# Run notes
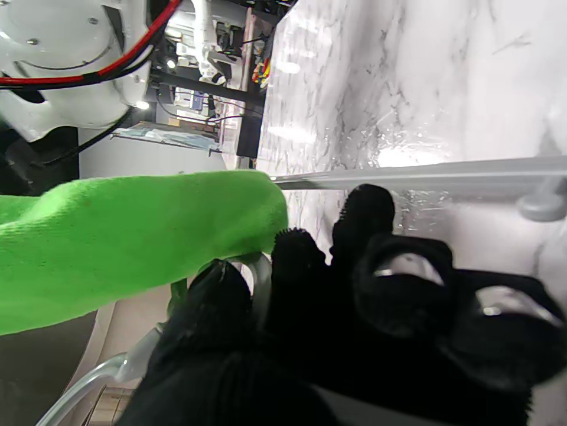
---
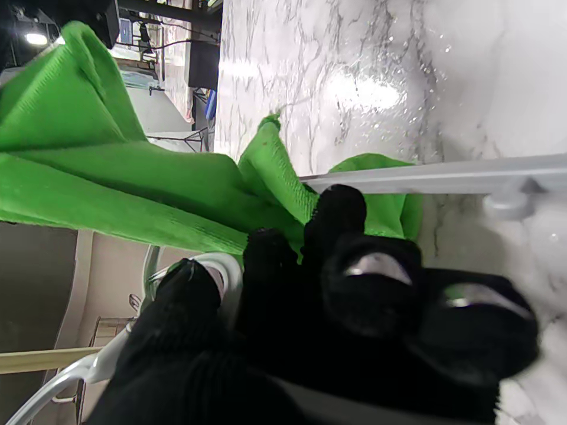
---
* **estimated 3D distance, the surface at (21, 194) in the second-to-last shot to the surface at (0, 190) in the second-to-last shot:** 2.1 cm.
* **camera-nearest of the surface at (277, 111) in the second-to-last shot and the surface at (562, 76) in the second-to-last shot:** The surface at (562, 76) in the second-to-last shot.
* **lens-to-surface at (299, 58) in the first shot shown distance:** 53.9 cm.
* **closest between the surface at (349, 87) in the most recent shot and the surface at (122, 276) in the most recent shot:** The surface at (349, 87) in the most recent shot.
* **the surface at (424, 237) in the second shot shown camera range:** 22.7 cm.
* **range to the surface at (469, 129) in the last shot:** 19.5 cm.
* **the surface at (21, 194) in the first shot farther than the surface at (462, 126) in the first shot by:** 10.7 cm.
